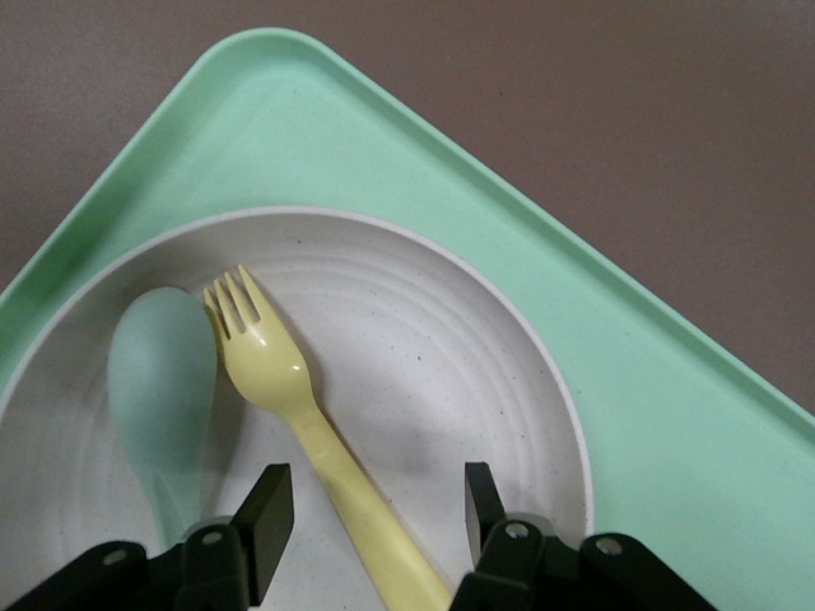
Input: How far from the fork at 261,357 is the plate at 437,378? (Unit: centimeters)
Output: About 6.4 cm.
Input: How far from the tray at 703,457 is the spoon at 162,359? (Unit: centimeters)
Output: About 20.1 cm.
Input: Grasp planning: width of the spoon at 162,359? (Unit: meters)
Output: About 0.030 m.
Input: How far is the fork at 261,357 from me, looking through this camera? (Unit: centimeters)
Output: About 16.7 cm.
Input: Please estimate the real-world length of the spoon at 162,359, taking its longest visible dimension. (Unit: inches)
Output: About 2.7 in.
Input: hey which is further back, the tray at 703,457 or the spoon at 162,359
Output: The tray.
